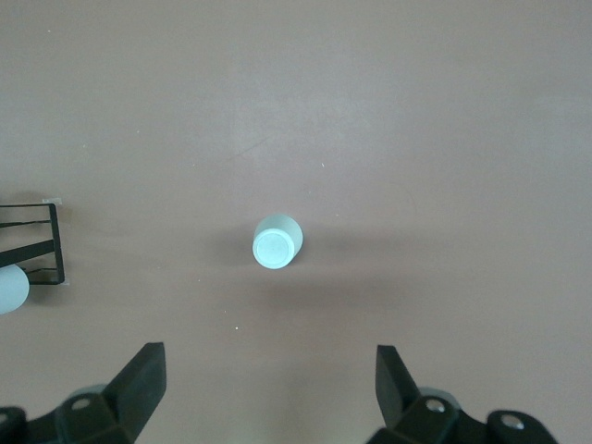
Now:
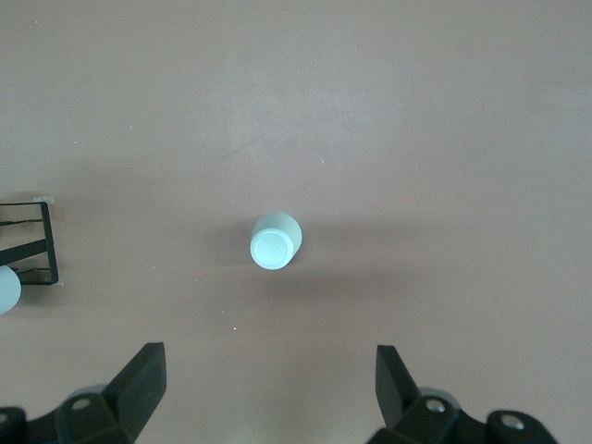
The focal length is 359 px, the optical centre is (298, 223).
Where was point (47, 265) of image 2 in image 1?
[54, 266]
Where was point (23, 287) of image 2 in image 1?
[31, 286]
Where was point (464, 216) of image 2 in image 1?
[460, 218]
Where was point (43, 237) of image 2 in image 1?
[51, 237]
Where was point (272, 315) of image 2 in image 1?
[273, 315]
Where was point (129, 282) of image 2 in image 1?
[134, 282]
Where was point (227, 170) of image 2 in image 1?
[230, 173]
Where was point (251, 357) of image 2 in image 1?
[252, 356]
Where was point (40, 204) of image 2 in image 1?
[48, 206]
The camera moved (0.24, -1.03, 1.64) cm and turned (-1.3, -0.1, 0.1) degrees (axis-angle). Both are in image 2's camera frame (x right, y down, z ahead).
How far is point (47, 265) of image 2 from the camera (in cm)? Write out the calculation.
Same point in image 1: (54, 266)
Lens distortion: small
With the camera's turn undone = (54, 266) rotated by (1.3, 0.1, -0.1) degrees = (56, 258)
Shift in x = 56 - 47 = 9 px, too small to triangulate
Depth ~ 56.3 cm
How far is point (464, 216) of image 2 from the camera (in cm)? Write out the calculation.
Same point in image 1: (460, 218)
Lens distortion: small
With the camera's turn undone = (460, 218) rotated by (1.3, 0.1, -0.1) degrees = (461, 210)
Shift in y = 210 - 216 = -6 px, too small to triangulate
Depth ~ 53.5 cm
